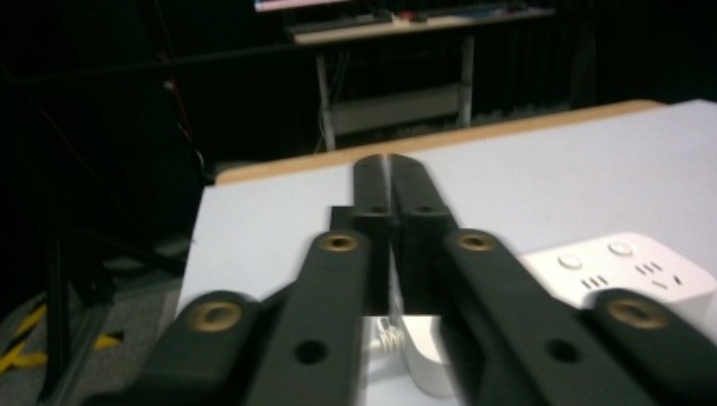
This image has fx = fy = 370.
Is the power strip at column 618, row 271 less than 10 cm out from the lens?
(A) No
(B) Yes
A
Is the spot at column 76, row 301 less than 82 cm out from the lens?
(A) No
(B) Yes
A
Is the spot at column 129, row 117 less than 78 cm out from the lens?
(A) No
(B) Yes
A
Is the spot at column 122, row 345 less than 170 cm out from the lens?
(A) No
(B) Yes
B
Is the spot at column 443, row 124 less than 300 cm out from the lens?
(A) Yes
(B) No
A
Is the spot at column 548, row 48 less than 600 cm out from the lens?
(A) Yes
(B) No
A
